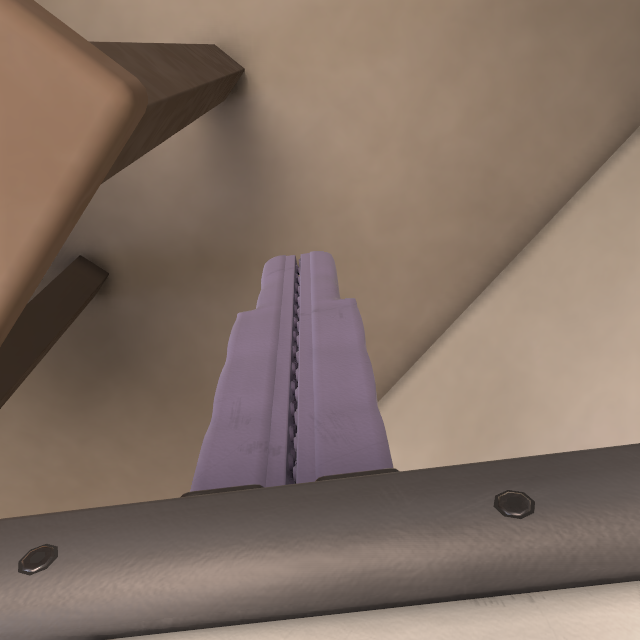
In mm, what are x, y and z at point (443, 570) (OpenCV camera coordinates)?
(13, 27, 63)

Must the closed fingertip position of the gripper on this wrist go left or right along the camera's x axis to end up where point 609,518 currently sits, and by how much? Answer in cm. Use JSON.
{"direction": "right", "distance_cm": 3.9}

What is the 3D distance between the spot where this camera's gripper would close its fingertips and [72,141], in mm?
114

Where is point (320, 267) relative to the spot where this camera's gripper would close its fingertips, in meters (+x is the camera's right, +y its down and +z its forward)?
(0.006, -0.004, -0.022)

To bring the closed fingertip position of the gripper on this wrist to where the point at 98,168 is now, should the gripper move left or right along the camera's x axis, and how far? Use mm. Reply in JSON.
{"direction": "left", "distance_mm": 87}

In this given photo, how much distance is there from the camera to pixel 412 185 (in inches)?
33.38

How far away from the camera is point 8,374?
23.78 inches

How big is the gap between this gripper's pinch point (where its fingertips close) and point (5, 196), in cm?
13.6

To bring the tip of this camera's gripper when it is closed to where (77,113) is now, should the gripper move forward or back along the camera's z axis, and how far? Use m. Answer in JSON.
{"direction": "forward", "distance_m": 0.024}

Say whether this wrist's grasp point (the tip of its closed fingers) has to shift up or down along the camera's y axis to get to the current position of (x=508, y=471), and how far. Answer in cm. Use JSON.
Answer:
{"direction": "down", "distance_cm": 3.2}

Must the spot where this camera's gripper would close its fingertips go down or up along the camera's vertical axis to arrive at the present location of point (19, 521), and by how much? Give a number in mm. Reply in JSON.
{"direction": "down", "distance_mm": 39}

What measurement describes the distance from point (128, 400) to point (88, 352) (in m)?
0.105

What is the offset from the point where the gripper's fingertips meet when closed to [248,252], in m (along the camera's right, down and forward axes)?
(-0.101, -0.089, 0.677)

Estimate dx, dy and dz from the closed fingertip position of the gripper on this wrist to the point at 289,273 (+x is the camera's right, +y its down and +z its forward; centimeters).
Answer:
(-0.4, -0.3, -2.2)

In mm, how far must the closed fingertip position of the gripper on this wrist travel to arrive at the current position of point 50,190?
120

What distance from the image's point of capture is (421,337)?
952 millimetres

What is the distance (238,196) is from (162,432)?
1.434ft

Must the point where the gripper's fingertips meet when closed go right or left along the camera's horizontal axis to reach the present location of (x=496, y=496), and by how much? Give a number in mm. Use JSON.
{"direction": "right", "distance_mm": 28}

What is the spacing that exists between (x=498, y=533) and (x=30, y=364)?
0.660m

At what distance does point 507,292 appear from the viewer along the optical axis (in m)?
0.858
